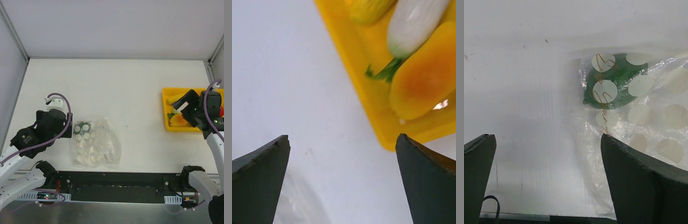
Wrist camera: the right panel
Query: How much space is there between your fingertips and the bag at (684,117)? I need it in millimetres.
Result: That's about 218 mm.
